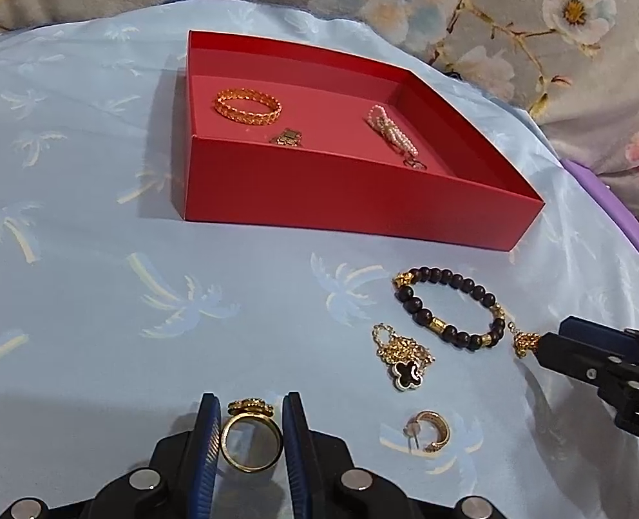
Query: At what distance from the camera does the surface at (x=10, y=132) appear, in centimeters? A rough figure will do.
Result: Its depth is about 21 cm.
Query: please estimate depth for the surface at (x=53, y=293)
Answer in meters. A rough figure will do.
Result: The camera is 0.14 m from the surface at (x=53, y=293).
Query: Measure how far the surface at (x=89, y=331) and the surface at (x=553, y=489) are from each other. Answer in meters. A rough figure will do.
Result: 0.22 m or so.
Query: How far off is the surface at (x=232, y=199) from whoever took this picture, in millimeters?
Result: The surface at (x=232, y=199) sits about 192 mm away.
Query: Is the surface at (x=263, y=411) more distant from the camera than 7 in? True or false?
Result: False
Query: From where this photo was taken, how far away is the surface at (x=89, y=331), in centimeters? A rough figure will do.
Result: About 13 cm from the camera.
